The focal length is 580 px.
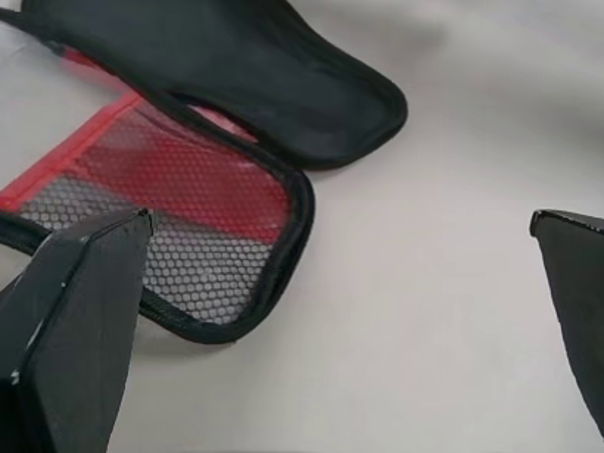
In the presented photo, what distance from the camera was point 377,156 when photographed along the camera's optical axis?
1.009 ft

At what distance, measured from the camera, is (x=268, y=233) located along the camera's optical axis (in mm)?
239

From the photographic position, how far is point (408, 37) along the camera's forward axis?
38.3 centimetres

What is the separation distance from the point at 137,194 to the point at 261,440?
0.343 ft

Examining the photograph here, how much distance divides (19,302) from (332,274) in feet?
0.615

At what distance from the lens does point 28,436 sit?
0.062m

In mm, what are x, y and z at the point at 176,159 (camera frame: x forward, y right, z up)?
(253, -55, 30)

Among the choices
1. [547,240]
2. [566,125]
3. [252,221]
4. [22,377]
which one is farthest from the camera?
[566,125]

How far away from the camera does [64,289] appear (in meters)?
0.067

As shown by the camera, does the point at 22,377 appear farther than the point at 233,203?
No

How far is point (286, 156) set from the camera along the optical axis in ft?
0.938

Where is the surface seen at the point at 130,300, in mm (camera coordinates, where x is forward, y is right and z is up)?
(92, -27, -12)

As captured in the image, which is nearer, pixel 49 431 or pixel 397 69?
pixel 49 431

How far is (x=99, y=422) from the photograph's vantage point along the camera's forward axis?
0.076 meters

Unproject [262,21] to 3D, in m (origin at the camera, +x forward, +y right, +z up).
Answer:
(0.361, -0.025, 0.131)

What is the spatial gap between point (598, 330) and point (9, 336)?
7.7 cm

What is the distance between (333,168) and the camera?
0.288m

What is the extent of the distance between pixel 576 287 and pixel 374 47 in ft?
1.011

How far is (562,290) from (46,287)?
7.8 centimetres

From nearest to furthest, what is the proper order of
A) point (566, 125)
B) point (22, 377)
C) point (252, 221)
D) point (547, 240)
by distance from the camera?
point (22, 377) < point (547, 240) < point (252, 221) < point (566, 125)

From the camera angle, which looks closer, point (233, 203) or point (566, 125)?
point (233, 203)

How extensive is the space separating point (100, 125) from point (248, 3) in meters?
0.164

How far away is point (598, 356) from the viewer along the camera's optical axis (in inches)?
3.31
